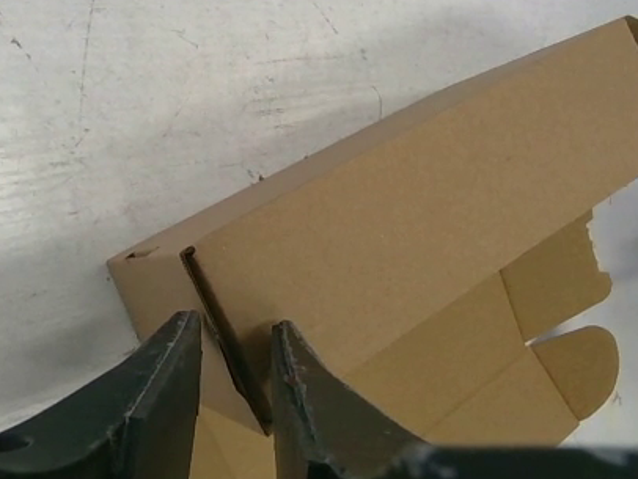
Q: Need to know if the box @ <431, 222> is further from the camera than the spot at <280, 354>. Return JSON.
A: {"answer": true}
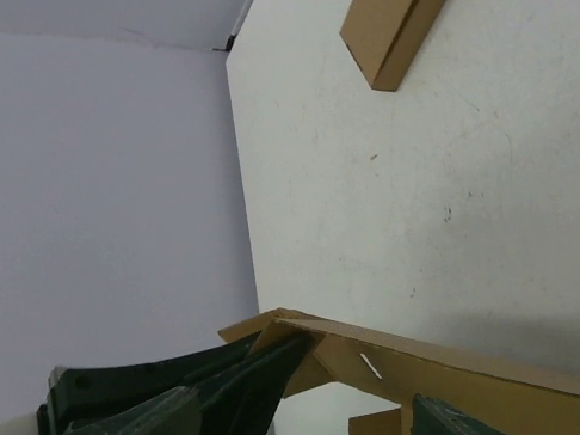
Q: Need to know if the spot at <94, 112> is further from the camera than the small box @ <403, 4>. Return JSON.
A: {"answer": true}
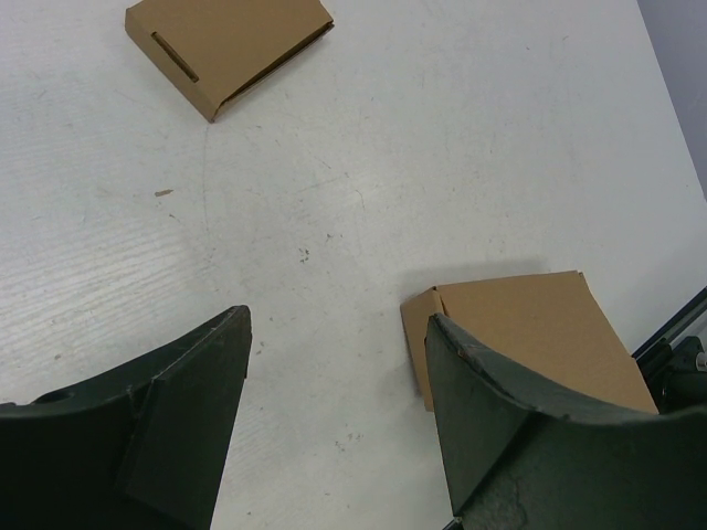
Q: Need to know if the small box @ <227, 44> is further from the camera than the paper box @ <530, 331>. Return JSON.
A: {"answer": false}
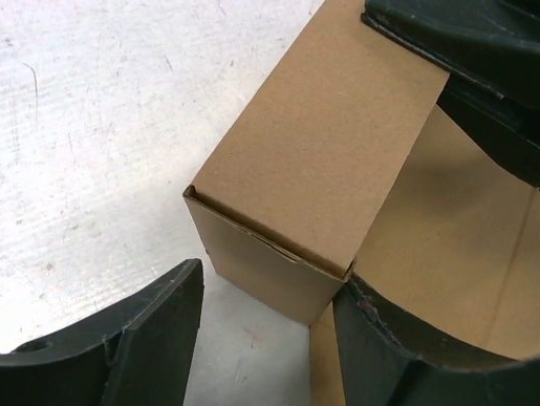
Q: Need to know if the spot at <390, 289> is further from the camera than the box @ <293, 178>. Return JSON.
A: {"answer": true}
